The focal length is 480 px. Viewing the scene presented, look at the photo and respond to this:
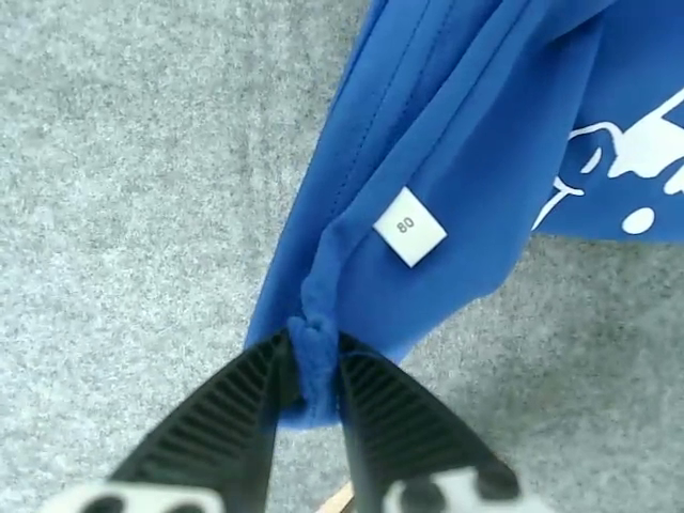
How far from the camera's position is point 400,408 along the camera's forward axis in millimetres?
98

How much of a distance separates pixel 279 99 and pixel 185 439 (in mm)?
117

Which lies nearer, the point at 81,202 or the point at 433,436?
the point at 433,436

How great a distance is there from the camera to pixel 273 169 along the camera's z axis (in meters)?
0.180

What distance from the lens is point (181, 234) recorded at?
0.193 m

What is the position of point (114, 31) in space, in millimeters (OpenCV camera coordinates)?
(-70, -71, 157)

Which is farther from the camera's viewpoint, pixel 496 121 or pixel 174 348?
pixel 174 348

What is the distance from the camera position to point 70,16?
154 mm

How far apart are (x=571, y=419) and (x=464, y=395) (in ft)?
0.197

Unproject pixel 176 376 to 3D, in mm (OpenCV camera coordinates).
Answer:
(-73, 58, 230)

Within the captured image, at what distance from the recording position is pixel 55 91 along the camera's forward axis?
0.535 feet

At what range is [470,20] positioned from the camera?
0.145 meters

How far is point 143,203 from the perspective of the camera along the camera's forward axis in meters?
0.186

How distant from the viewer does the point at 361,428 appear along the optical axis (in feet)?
0.314

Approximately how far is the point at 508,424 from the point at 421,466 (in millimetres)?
190

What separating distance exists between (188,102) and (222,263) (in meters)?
0.065

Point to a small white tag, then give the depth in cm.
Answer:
(408, 224), 15.9 cm

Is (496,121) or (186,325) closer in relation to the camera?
(496,121)
